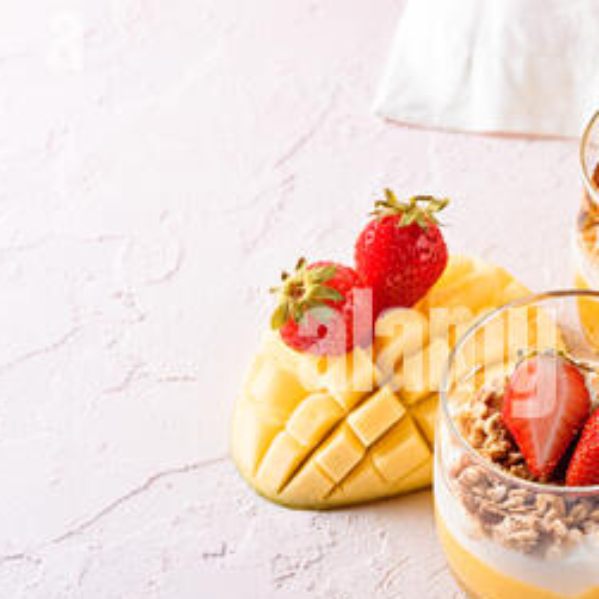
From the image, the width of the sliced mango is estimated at 7.3 centimeters.
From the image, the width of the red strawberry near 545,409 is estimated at 2.5 centimeters.
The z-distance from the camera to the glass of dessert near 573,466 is 59.7 centimeters.
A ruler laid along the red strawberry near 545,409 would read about 3.7 centimeters.
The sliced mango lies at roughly 68.4 centimeters from the camera.
